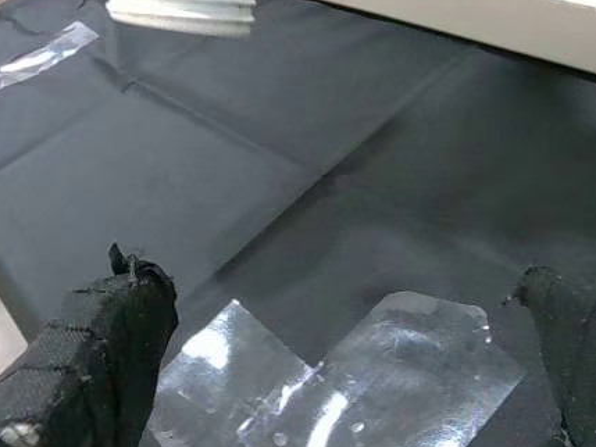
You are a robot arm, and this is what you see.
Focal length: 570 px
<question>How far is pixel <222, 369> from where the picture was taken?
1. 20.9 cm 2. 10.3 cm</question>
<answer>1</answer>
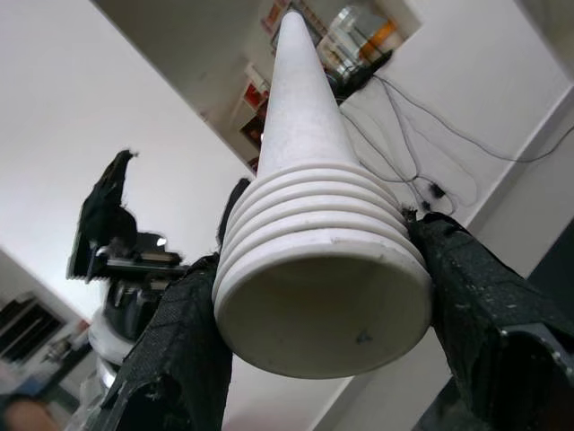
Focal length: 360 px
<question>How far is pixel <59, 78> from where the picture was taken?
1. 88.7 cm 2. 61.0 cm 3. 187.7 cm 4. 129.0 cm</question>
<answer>1</answer>
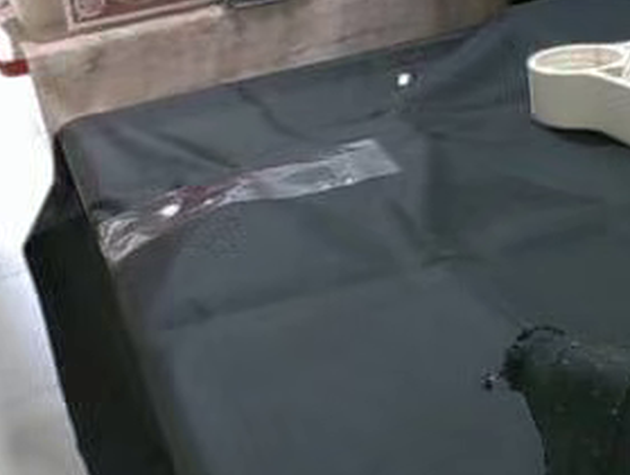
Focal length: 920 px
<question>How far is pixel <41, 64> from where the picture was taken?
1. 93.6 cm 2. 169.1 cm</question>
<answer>1</answer>
